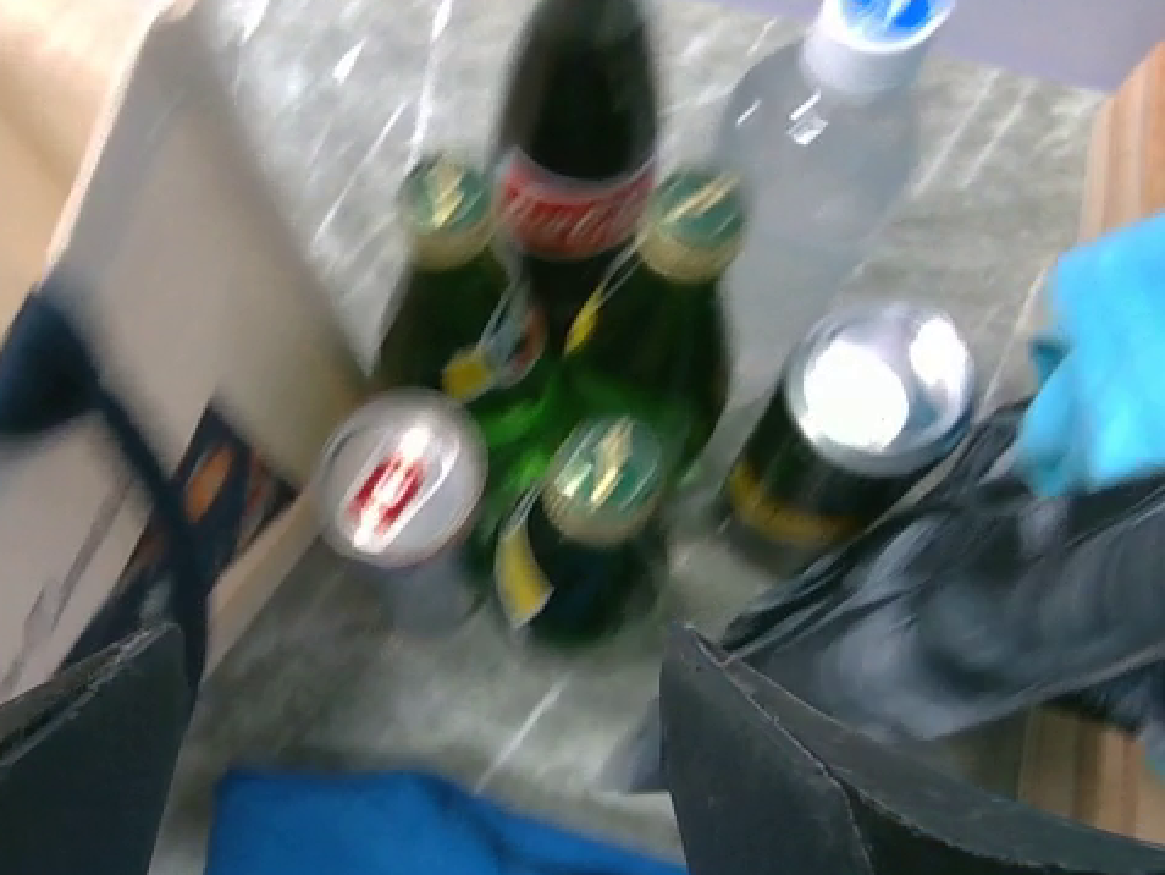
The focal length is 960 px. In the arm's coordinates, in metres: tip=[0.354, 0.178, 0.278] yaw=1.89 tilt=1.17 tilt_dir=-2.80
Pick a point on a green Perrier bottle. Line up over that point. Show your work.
Green Perrier bottle: pixel (570, 573)
Spot straight below the gripper: (483, 756)
Offset right in the image ≈ 0.031 m
Offset up in the image ≈ 0.046 m
Image right, in the arm's axes = (cos(yaw), sin(yaw)) = (cos(1.89), sin(1.89)) = (-0.314, 0.949)
Image up, in the arm's axes = (-sin(yaw), cos(yaw)) = (-0.949, -0.314)
Move = offset right × image right + offset up × image up = 0.031 × (-0.314, 0.949) + 0.046 × (-0.949, -0.314) = (-0.053, 0.015) m
New position = tip + move = (0.354, 0.178) + (-0.053, 0.015) = (0.301, 0.193) m
Distance to move = √((-0.053)² + 0.015²) = 0.055 m
Already lined up (within 0.02 m)? 0.055 ≥ 0.02, so no
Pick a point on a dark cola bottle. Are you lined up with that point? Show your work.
Dark cola bottle: pixel (582, 113)
Spot straight below the gripper: (483, 756)
Offset right in the image ≈ 0.037 m
Offset up in the image ≈ 0.175 m
Image right, in the arm's axes = (cos(yaw), sin(yaw)) = (cos(1.89), sin(1.89)) = (-0.314, 0.949)
Image up, in the arm's axes = (-sin(yaw), cos(yaw)) = (-0.949, -0.314)
Move = offset right × image right + offset up × image up = 0.037 × (-0.314, 0.949) + 0.175 × (-0.949, -0.314) = (-0.178, -0.020) m
New position = tip + move = (0.354, 0.178) + (-0.178, -0.020) = (0.176, 0.158) m
Distance to move = √((-0.178)² + (-0.020)²) = 0.179 m
Lined up (within 0.02 m)? 0.179 ≥ 0.02, so no
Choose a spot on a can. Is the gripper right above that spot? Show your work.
Can: pixel (401, 468)
Spot straight below the gripper: (483, 756)
Offset right in the image ≈ -0.020 m
Offset up in the image ≈ 0.078 m
Image right, in the arm's axes = (cos(yaw), sin(yaw)) = (cos(1.89), sin(1.89)) = (-0.314, 0.949)
Image up, in the arm's axes = (-sin(yaw), cos(yaw)) = (-0.949, -0.314)
Move = offset right × image right + offset up × image up = -0.020 × (-0.314, 0.949) + 0.078 × (-0.949, -0.314) = (-0.068, -0.043) m
New position = tip + move = (0.354, 0.178) + (-0.068, -0.043) = (0.286, 0.135) m
Distance to move = √((-0.068)² + (-0.043)²) = 0.080 m
Lined up (within 0.02 m)? 0.080 ≥ 0.02, so no
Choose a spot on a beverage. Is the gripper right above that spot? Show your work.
Beverage: pixel (819, 125)
Spot straight below the gripper: (483, 756)
Offset right in the image ≈ 0.105 m
Offset up in the image ≈ 0.169 m
Image right, in the arm's axes = (cos(yaw), sin(yaw)) = (cos(1.89), sin(1.89)) = (-0.314, 0.949)
Image up, in the arm's axes = (-sin(yaw), cos(yaw)) = (-0.949, -0.314)
Move = offset right × image right + offset up × image up = 0.105 × (-0.314, 0.949) + 0.169 × (-0.949, -0.314) = (-0.193, 0.047) m
New position = tip + move = (0.354, 0.178) + (-0.193, 0.047) = (0.161, 0.225) m
Distance to move = √((-0.193)² + 0.047²) = 0.199 m
Lined up (within 0.02 m)? 0.199 ≥ 0.02, so no
